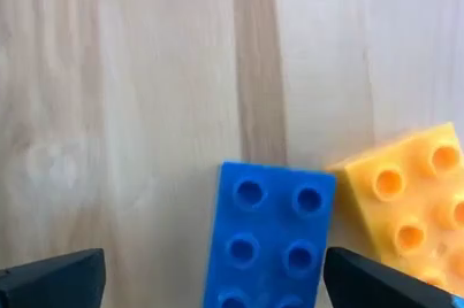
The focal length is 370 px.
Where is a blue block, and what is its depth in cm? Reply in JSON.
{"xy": [263, 276], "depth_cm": 10.0}
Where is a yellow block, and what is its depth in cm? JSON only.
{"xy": [425, 221], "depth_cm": 10.0}
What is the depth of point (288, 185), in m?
0.098
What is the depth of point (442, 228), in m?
0.100
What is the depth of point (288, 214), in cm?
9.9
